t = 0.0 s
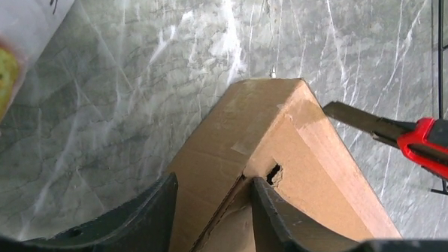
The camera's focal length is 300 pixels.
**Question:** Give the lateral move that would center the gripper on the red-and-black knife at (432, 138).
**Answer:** 0.098 metres to the right

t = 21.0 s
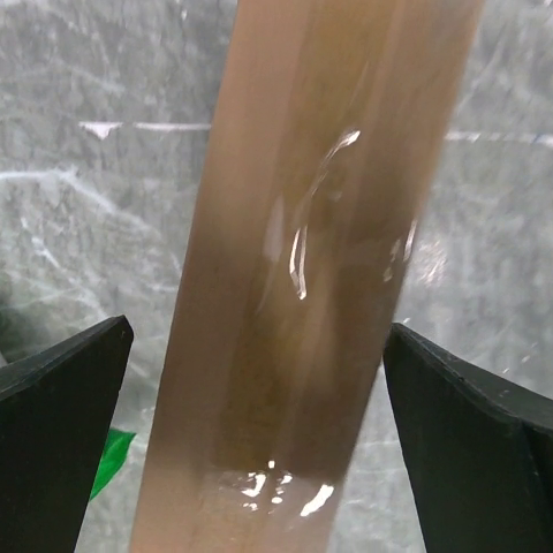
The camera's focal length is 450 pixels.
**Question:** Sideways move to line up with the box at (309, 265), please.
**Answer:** 0.016 metres to the right

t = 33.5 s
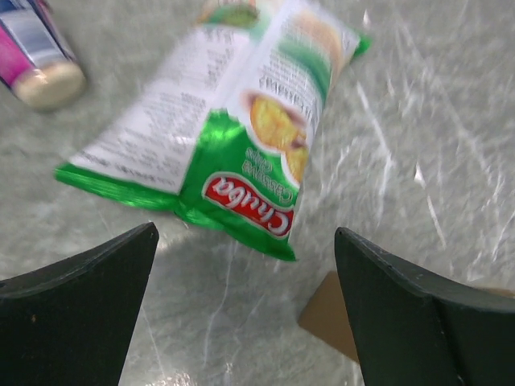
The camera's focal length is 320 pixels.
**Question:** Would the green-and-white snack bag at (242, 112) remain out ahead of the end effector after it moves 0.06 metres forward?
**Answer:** yes

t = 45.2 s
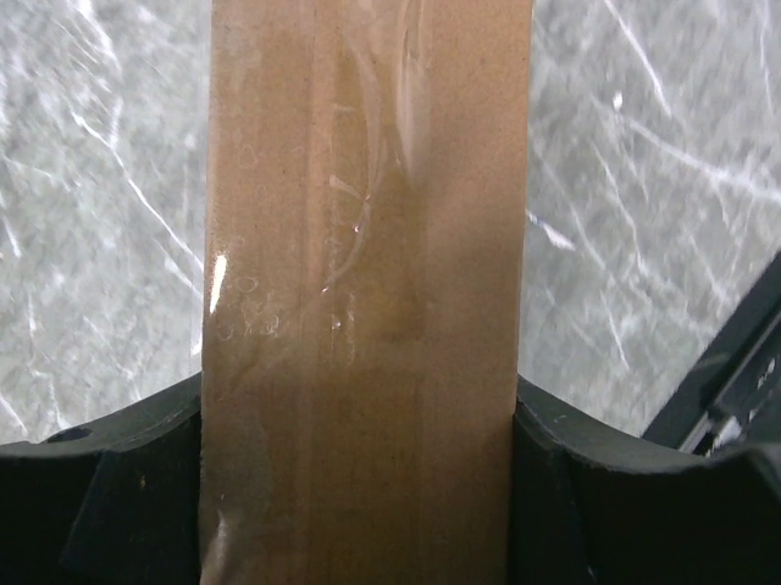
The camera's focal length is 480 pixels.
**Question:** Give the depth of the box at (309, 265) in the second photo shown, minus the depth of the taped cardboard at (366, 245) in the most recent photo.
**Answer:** 0.022 metres

